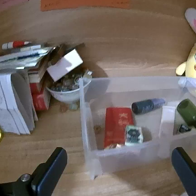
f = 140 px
### Depth to the point at (x=114, y=95), please. Use centimeters. Return JSON.
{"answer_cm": 29.3}

### How far is it from the point at (x=64, y=34) over to the point at (x=142, y=84), in centimeters? Return JSON.
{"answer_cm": 21.7}

### Say the depth of the point at (x=192, y=150). Use centimeters. Return JSON.
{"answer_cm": 20.5}

### Estimate the camera's range to the point at (x=190, y=39). Use centimeters. Return JSON.
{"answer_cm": 34.0}

